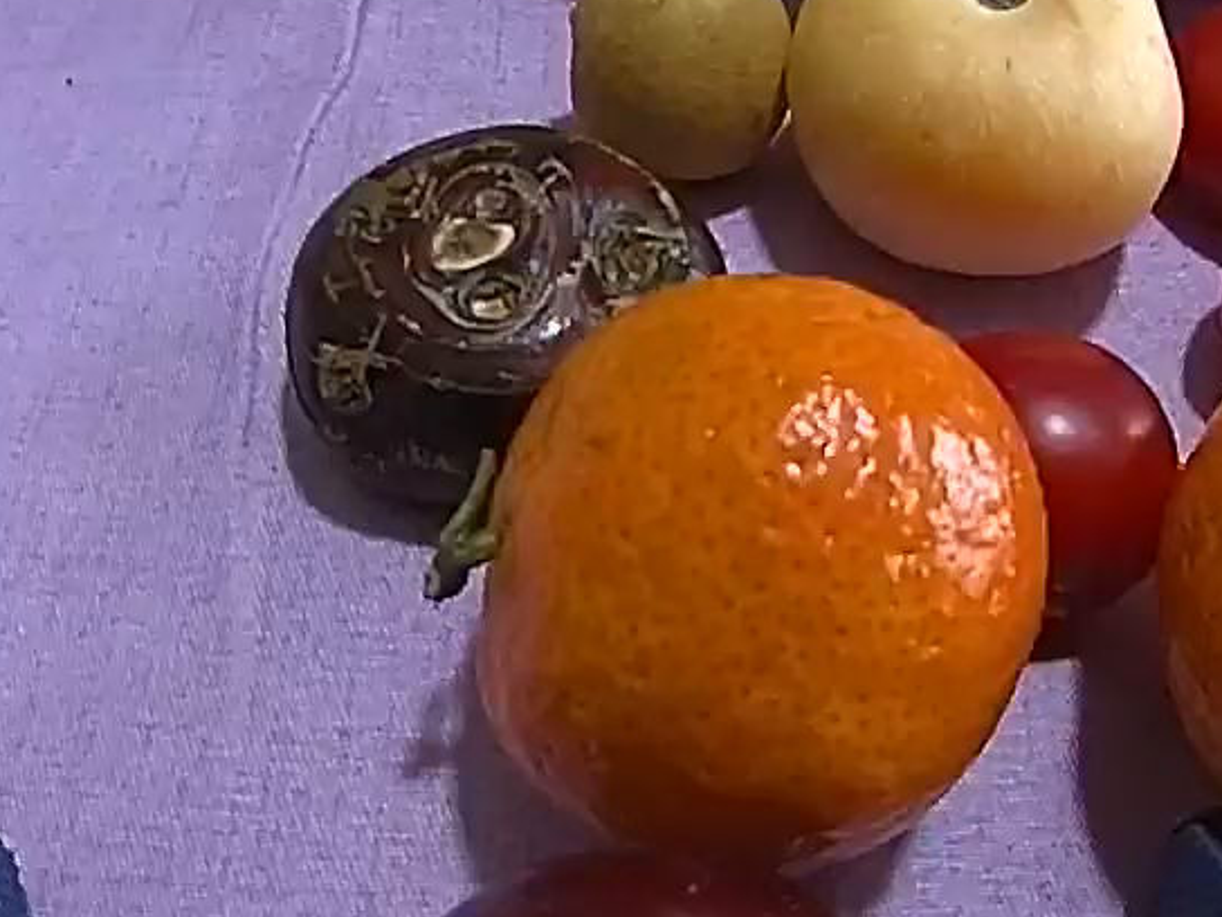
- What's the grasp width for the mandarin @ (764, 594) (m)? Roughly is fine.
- The real-world width of the mandarin @ (764, 594) is close to 0.04 m.
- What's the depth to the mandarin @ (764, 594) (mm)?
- Seen from the camera, the mandarin @ (764, 594) lies at a depth of 85 mm.
